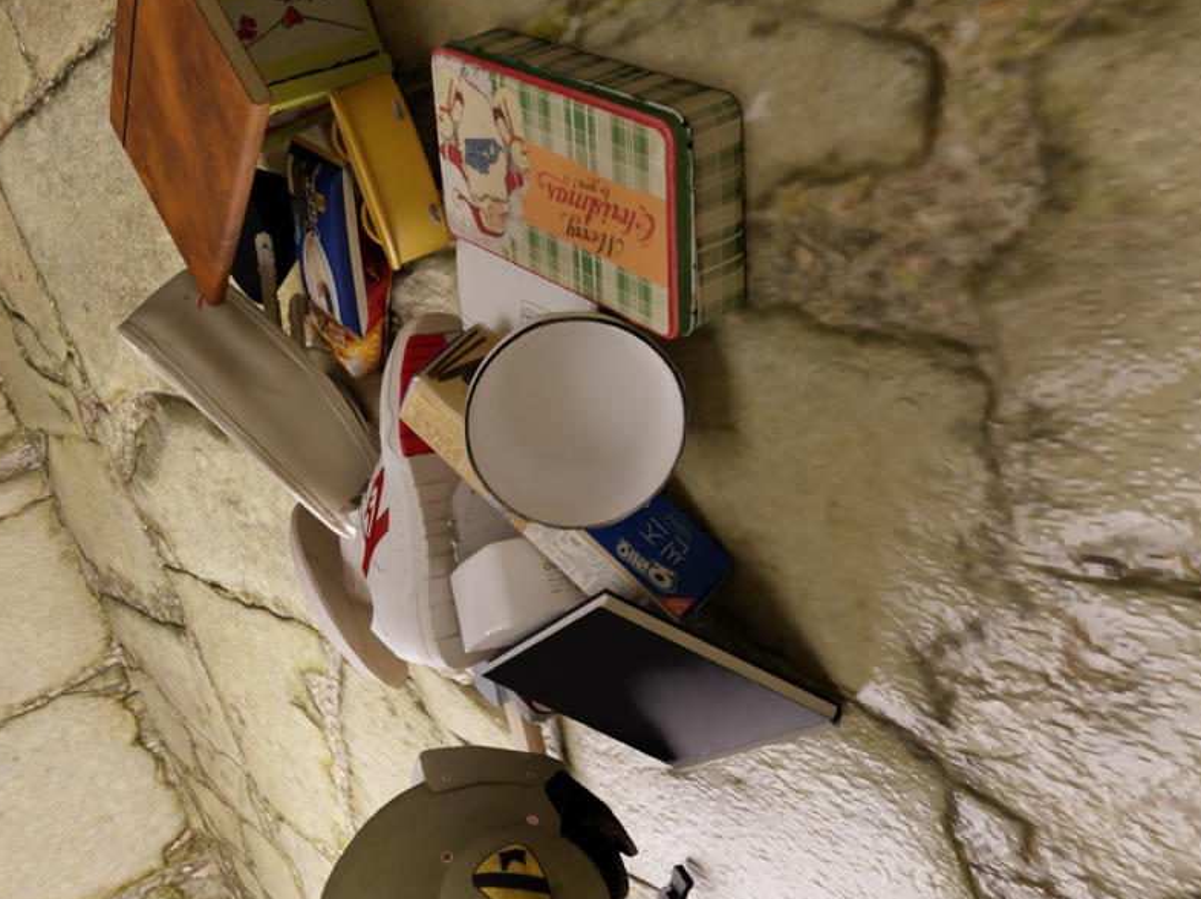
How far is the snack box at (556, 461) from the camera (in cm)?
81.6
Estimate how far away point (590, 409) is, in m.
0.712
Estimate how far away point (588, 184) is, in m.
0.698
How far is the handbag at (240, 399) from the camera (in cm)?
106.0
